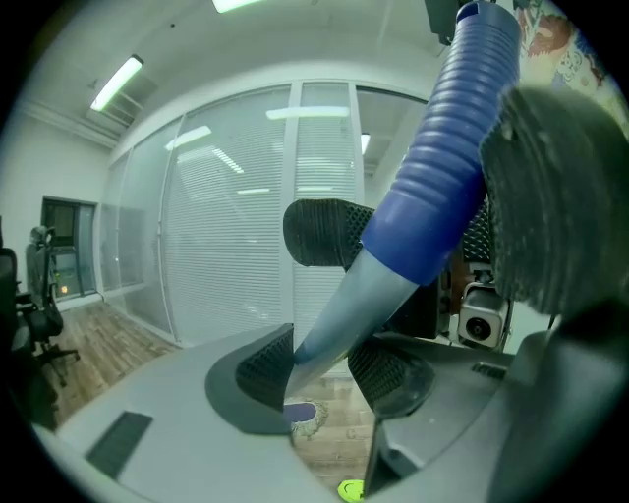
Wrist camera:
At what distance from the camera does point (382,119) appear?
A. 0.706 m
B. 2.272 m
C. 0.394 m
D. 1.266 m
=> B.
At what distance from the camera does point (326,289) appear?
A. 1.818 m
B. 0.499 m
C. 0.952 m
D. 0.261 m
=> C.
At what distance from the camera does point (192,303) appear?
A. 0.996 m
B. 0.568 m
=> A.
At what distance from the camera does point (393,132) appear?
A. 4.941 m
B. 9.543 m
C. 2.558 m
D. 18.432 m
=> C.
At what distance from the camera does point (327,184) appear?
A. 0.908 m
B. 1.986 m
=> A.
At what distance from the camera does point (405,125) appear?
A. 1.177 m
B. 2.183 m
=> B.
